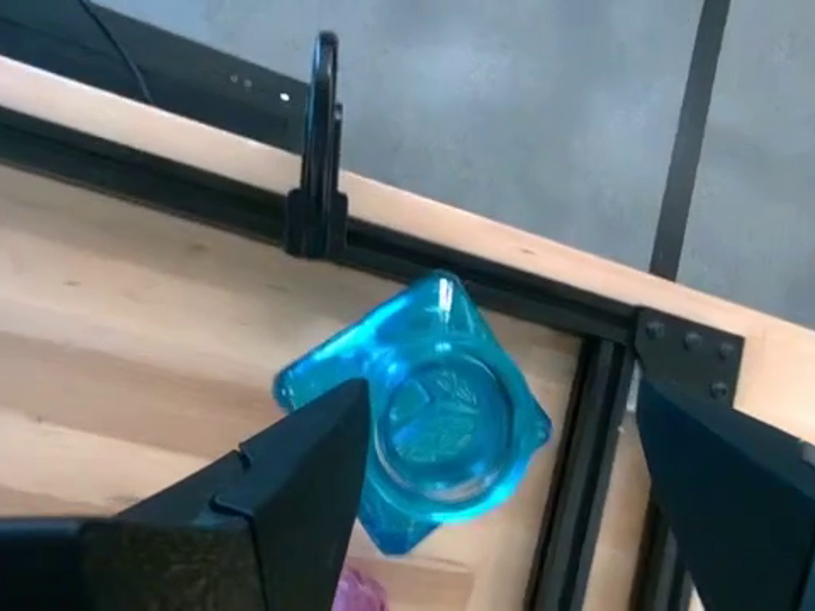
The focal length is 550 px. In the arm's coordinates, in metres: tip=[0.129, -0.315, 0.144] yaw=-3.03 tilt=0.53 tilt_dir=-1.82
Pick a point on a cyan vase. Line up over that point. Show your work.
Cyan vase: pixel (418, 416)
Going straight down, the gripper lands at: (475, 396)
Offset right in the picture ~ -0.014 m
Offset up in the picture ~ -0.005 m
Picture right, in the arm's axes = (cos(yaw), sin(yaw)) = (cos(-3.03), sin(-3.03)) = (-0.994, -0.111)
Picture up, in the arm's axes = (-sin(yaw), cos(yaw)) = (0.111, -0.994)
Move = offset right * picture right + offset up * picture up = -0.014 * (-0.994, -0.111) + (-0.005) * (0.111, -0.994) = (0.013, 0.007) m
Goal = tip + move = (0.129, -0.315) + (0.013, 0.007) = (0.142, -0.308) m
Distance to move = sqrt(0.013**2 + 0.007**2) = 0.015 m
Lined up before the move (within 0.02 m)? 0.015 < 0.02, so yes
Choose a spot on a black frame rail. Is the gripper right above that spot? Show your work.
Black frame rail: pixel (579, 306)
Going straight down, the gripper lands at: (475, 396)
Offset right in the picture ~ 0.080 m
Offset up in the picture ~ 0.038 m
Picture right, in the arm's axes = (cos(yaw), sin(yaw)) = (cos(-3.03), sin(-3.03)) = (-0.994, -0.111)
Picture up, in the arm's axes = (-sin(yaw), cos(yaw)) = (0.111, -0.994)
Move = offset right * picture right + offset up * picture up = 0.080 * (-0.994, -0.111) + 0.038 * (0.111, -0.994) = (-0.075, -0.047) m
Goal = tip + move = (0.129, -0.315) + (-0.075, -0.047) = (0.054, -0.362) m
Distance to move = sqrt((-0.075)**2 + (-0.047)**2) = 0.089 m
Lined up (within 0.02 m)? 0.089 >= 0.02, so no
